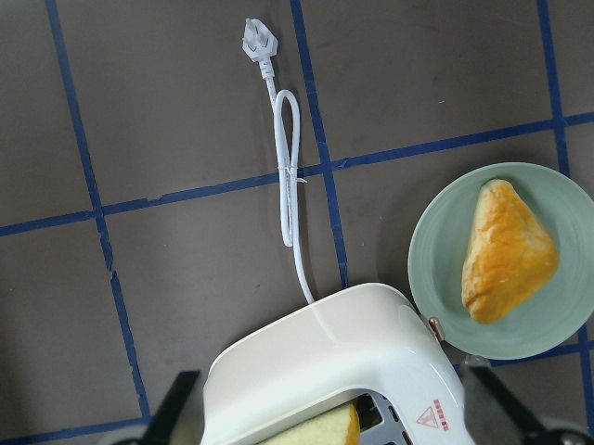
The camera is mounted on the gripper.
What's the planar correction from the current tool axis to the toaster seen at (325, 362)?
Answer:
right: 0.7 cm and down: 5.9 cm
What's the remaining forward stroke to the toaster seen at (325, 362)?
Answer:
15.2 cm
